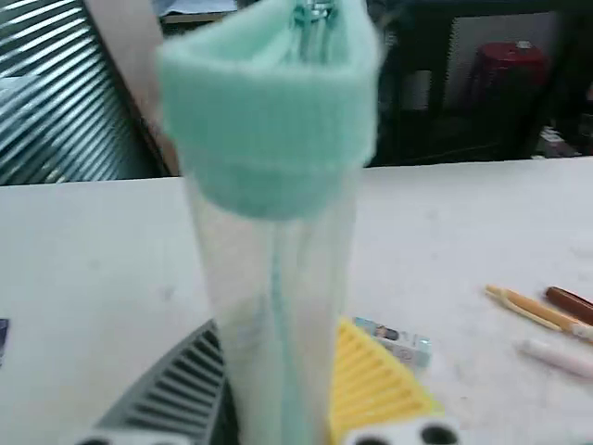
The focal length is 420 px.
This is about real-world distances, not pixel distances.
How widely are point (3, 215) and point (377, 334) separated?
44.5cm

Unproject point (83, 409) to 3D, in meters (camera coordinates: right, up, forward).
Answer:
(-0.147, -0.128, 0.289)

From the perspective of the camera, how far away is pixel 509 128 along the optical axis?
65.3 cm

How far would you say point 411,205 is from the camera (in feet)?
1.485

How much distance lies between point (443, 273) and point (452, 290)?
0.021 m

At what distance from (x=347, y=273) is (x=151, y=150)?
2.849 ft

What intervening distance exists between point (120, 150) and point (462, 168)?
0.843m

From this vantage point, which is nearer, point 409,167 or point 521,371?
point 521,371

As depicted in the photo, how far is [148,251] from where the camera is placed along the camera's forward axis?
0.418 metres

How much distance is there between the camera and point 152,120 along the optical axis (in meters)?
1.058

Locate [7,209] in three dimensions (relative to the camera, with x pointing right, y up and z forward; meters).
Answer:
(-0.339, 0.018, 0.493)

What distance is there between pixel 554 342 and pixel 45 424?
1.189 feet

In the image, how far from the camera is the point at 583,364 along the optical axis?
0.287m

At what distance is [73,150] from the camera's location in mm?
886

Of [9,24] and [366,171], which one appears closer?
[366,171]

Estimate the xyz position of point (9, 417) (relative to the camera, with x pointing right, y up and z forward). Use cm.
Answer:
(-19.8, -13.4, 28.7)

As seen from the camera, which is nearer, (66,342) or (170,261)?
(66,342)

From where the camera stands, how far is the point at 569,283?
352mm

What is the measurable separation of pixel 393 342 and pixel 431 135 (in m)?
0.440

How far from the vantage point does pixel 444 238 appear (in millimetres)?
407

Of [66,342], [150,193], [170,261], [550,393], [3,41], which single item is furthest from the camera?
[3,41]

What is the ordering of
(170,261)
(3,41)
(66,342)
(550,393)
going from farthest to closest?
(3,41)
(170,261)
(66,342)
(550,393)

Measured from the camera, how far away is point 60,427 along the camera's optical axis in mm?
280
